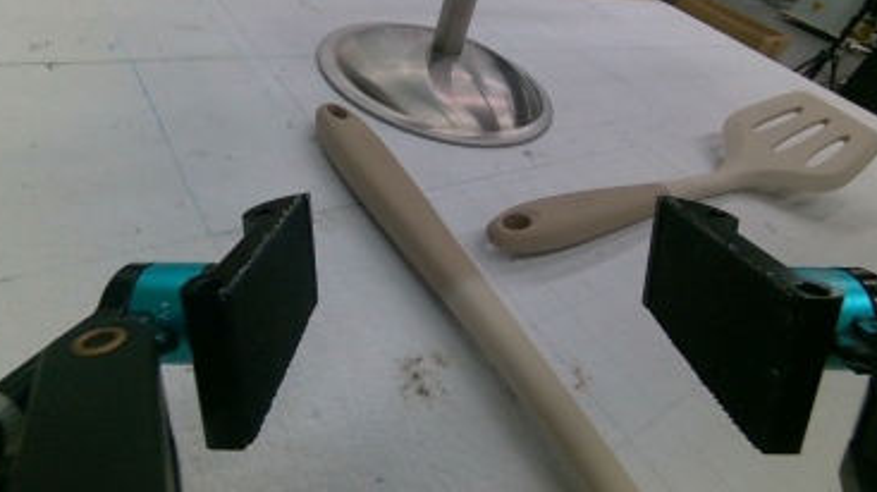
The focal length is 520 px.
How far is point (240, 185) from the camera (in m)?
0.204
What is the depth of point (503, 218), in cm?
20.8
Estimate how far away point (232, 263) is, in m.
0.075
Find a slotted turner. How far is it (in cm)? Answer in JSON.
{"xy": [799, 146], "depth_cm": 32.7}
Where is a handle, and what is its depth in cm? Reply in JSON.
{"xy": [543, 225], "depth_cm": 21.1}
